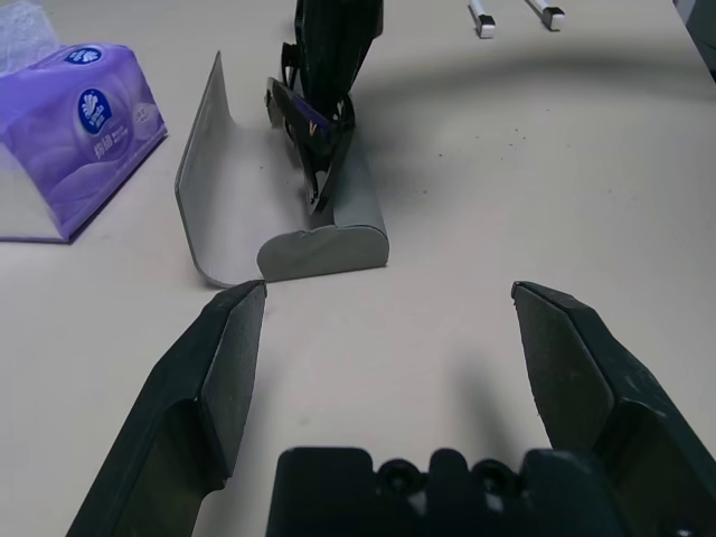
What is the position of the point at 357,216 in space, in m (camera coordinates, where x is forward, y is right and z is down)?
(0.196, 0.000, -0.024)

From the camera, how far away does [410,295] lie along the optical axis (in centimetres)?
19.0

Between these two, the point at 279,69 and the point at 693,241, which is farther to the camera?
the point at 279,69

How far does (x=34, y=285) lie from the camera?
0.22 m

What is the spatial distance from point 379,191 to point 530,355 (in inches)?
6.09

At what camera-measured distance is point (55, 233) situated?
0.23 meters

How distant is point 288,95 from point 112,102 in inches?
5.27

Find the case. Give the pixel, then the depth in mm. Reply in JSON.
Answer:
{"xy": [319, 247], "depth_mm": 193}

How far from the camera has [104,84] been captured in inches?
10.23

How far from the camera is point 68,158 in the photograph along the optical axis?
9.22 inches

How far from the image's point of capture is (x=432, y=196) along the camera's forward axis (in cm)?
24.1

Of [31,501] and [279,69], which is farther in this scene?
[279,69]

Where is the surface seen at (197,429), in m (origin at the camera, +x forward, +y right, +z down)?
(0.080, -0.029, 0.029)

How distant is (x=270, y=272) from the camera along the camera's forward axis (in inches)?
7.84

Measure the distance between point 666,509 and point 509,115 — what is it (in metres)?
0.28

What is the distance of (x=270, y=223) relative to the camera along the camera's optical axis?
0.24 m

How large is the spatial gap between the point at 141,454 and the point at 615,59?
16.99 inches

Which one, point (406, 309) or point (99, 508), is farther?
point (406, 309)
